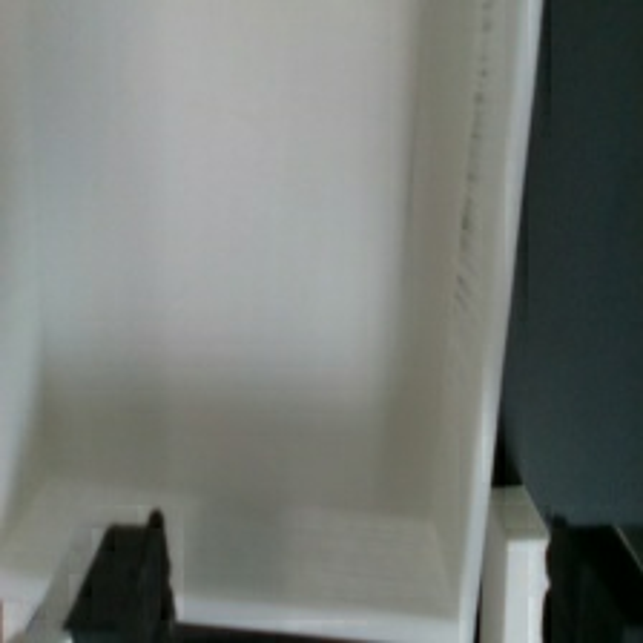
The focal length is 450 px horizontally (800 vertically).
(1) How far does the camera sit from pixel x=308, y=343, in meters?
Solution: ~0.221 meters
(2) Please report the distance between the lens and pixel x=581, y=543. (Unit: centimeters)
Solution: ~7.9 centimeters
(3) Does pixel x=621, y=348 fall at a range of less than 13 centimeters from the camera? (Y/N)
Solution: N
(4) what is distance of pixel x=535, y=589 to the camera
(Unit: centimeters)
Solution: ~20.8 centimeters
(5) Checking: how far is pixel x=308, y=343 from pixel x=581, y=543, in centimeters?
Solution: ~15.3 centimeters
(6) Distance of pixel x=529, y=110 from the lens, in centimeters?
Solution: ~20.8 centimeters
